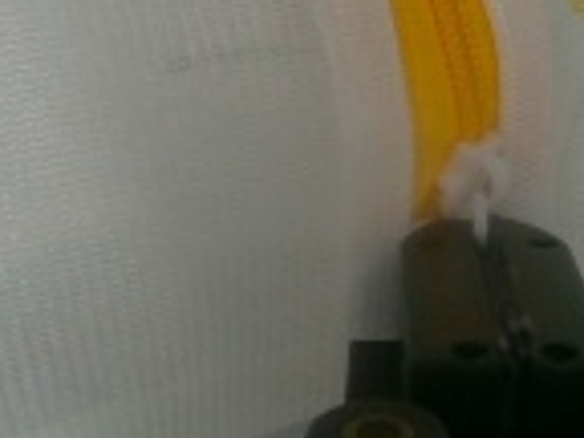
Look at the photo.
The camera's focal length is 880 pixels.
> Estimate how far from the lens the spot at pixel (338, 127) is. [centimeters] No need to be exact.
10 centimeters, roughly.
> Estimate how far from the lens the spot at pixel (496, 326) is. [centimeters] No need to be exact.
8 centimeters, roughly.
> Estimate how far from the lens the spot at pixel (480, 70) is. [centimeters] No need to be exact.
11 centimeters, roughly.
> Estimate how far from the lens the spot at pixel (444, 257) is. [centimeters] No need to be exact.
9 centimeters, roughly.
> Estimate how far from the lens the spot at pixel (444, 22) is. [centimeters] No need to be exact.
10 centimeters, roughly.
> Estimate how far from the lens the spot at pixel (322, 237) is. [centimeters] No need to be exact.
11 centimeters, roughly.
